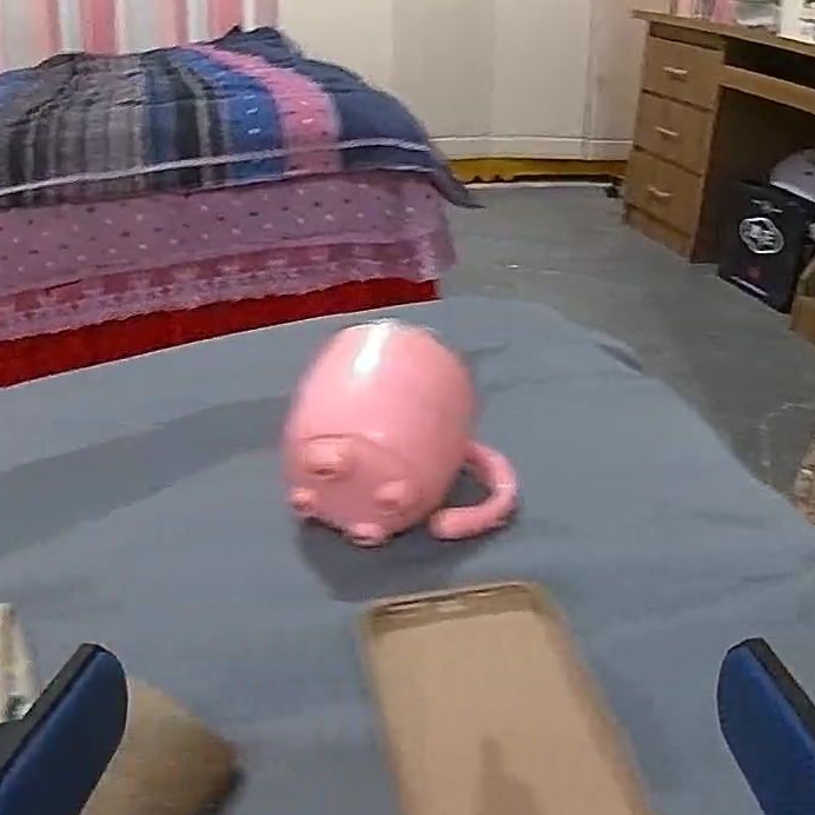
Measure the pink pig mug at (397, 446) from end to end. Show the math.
Physical size ~ 8.9 cm
Edge pixels: (387, 319), (404, 530)
Size in pixels = sqrt((404 - 387)**2 + (530 - 319)**2) = 212 px
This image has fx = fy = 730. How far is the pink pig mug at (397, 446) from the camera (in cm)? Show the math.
Distance = focal length * physical size / size in pixels = 730 * 8.9 / 212 = 30.6 cm
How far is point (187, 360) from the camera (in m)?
0.413
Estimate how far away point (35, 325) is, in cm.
105.4
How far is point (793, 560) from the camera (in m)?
0.296
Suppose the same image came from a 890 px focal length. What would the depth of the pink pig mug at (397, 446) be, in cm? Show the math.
Distance = focal length * physical size / size in pixels = 890 * 8.9 / 212 = 37.4 cm
